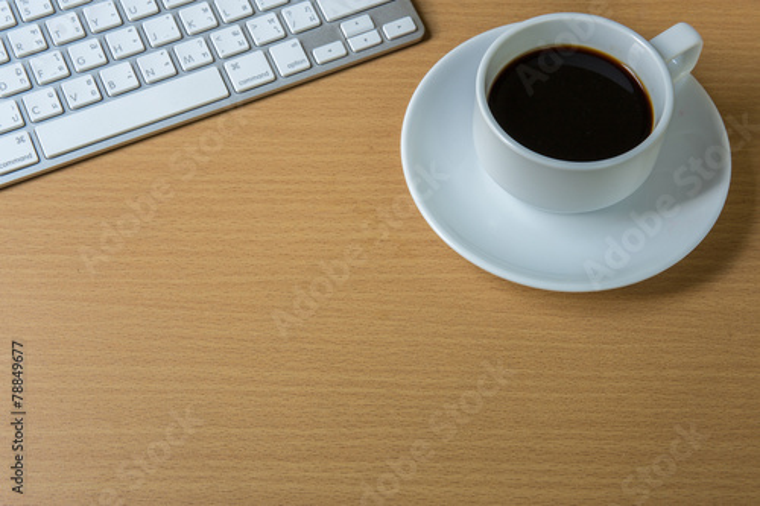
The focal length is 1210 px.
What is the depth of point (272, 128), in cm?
58.6
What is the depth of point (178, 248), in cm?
55.9
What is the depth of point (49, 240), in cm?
56.1
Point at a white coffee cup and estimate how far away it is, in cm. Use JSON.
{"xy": [582, 175], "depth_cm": 50.6}
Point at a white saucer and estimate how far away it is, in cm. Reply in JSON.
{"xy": [544, 233], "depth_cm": 54.2}
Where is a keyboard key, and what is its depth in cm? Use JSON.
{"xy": [131, 113], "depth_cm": 57.4}
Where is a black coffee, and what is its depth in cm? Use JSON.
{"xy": [572, 104], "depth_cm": 53.4}
